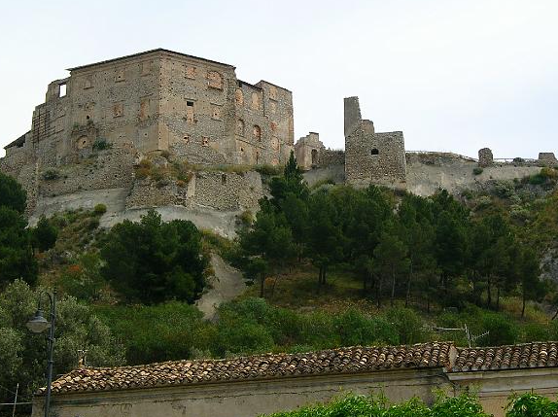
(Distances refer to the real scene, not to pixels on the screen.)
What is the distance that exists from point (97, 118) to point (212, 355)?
39.1 m

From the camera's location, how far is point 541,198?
6395cm

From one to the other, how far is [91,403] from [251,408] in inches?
150

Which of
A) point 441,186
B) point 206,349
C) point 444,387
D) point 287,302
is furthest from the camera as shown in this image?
point 441,186

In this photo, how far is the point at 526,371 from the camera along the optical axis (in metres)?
20.4

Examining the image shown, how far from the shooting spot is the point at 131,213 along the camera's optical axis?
59763mm

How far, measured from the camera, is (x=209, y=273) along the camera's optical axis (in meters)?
49.2

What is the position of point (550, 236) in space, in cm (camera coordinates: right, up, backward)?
(1561, -162, -5603)

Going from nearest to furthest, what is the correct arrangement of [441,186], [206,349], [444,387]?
[444,387]
[206,349]
[441,186]

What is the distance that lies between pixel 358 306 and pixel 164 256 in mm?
9245

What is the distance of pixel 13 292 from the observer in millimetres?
35593

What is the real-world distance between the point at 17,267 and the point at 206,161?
2075cm

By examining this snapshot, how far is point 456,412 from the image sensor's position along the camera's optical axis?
50.9 feet

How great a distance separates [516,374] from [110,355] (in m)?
15.9

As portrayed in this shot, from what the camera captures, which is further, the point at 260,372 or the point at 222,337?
the point at 222,337

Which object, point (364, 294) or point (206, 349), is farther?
point (364, 294)

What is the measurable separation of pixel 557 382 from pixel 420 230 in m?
27.6

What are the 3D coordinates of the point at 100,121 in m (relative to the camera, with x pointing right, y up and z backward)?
(-12.58, 6.10, -69.44)

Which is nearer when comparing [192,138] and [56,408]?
[56,408]

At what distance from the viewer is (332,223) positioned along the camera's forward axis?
162 ft

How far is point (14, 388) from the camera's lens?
2903cm

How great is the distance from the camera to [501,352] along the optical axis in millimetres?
21607

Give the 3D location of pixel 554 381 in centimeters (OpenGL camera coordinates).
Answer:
(571, -359, -2025)
